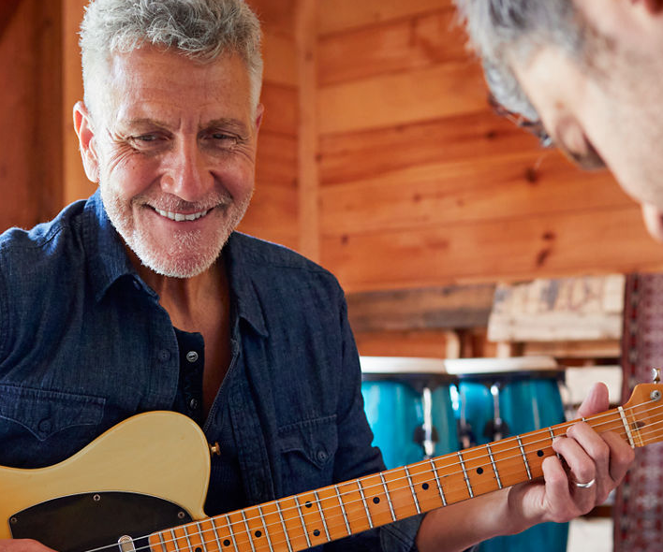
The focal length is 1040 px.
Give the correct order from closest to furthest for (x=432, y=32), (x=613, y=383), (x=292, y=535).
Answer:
(x=292, y=535) → (x=613, y=383) → (x=432, y=32)

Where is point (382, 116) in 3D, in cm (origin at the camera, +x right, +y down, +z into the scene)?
(18, -56, 372)

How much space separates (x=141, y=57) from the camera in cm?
140

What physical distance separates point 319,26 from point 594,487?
9.34ft

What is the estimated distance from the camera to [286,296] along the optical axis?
155cm

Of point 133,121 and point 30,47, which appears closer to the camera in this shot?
point 133,121

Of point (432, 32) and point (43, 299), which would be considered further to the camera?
point (432, 32)

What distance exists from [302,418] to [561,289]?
1.86 metres

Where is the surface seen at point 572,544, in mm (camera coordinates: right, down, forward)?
(726, 810, 3058)

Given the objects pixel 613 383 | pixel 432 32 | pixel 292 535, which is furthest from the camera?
pixel 432 32

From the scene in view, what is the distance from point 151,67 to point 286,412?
500 millimetres

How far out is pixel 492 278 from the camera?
11.3 feet

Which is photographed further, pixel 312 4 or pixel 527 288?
pixel 312 4

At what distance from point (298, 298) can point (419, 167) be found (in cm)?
214

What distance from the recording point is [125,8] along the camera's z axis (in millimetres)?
1426

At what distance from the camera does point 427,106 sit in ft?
11.9

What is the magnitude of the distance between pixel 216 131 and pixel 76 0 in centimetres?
196

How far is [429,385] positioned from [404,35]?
1.71 metres

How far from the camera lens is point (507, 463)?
4.36 ft

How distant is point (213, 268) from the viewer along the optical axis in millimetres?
1578

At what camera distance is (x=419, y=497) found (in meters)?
1.33

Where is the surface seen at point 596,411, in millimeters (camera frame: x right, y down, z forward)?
(362, 185, 1404)

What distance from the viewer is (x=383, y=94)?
3721 mm
